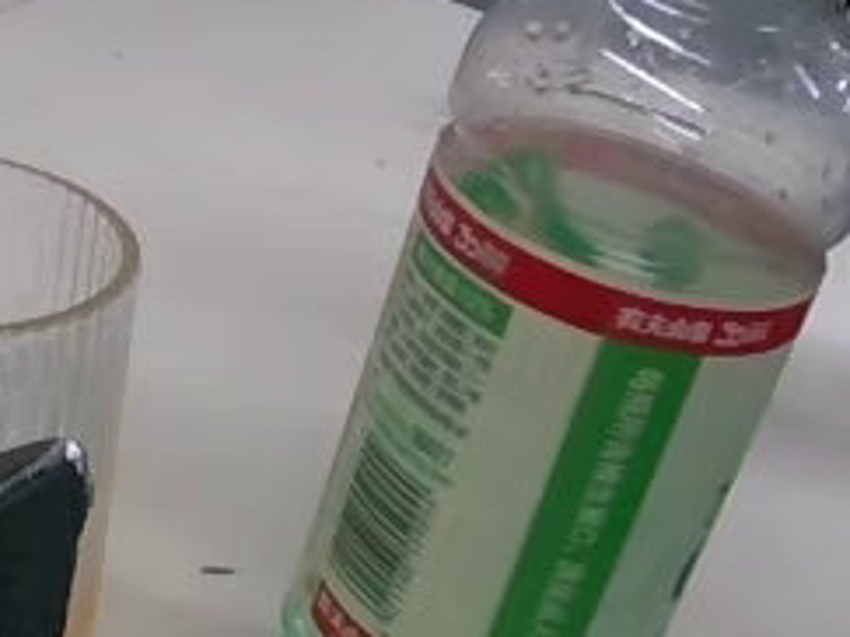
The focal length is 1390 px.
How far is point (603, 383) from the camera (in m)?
0.186
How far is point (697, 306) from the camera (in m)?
0.183
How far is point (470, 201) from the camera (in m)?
0.186
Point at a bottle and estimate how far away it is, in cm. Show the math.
Pixel: (652, 162)
Edges: (458, 74), (830, 244)
Size in the image = √((830 − 458)² + (244 − 74)²) = 409 px
Real size ≈ 5.6 cm
Depth = focal length × real size / size in the image = 1390 × 5.6 / 409 = 19.0 cm
